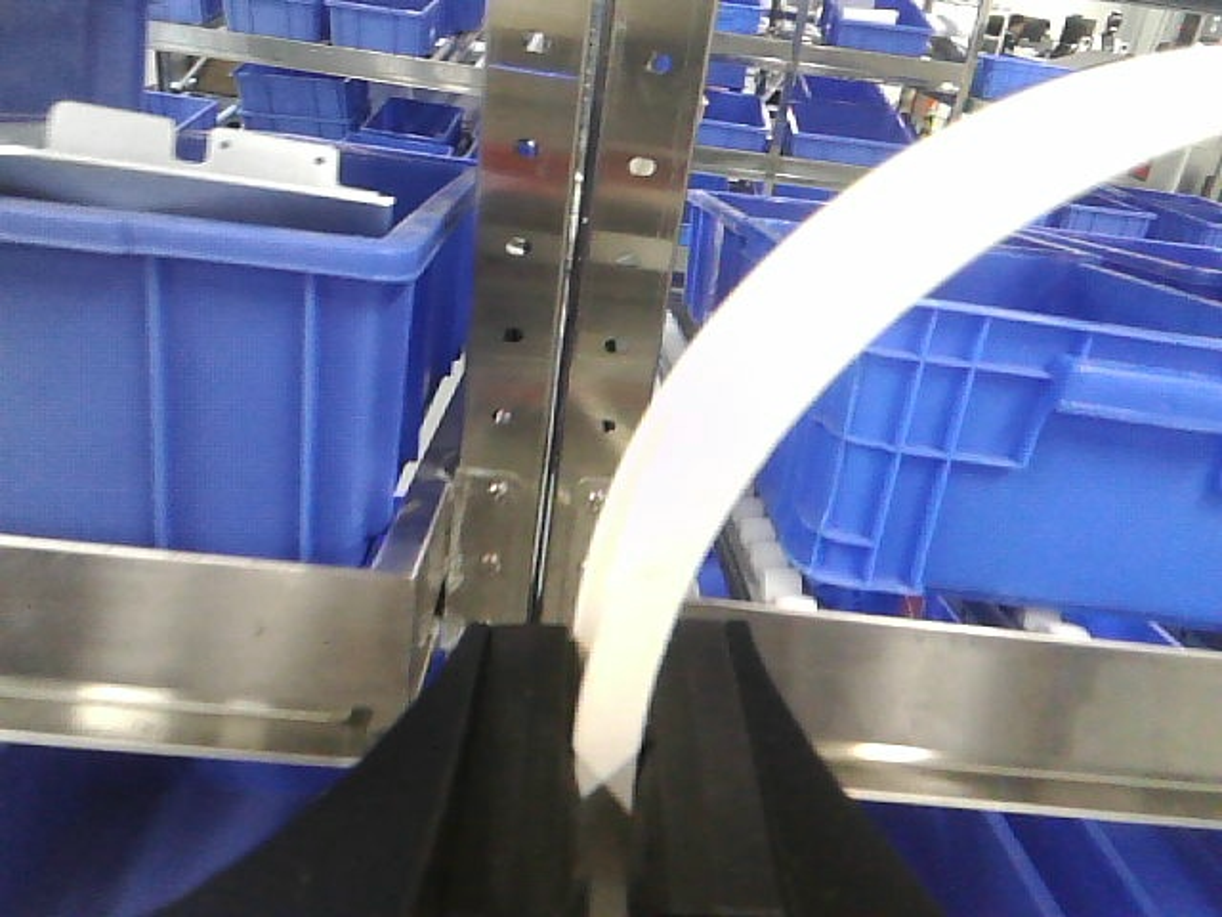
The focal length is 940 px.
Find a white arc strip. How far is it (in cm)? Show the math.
Position in the image: (638, 574)
Edges: (578, 646), (1113, 64)
Size in the image = √((1113 − 578)² + (646 − 64)²) = 791 px
True size ≈ 8.1 cm
Depth = focal length × true size ÷ size in the image = 940 × 8.1 ÷ 791 = 9.6 cm
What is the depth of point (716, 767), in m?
0.083
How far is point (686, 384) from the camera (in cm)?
9.6
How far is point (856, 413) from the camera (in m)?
0.465
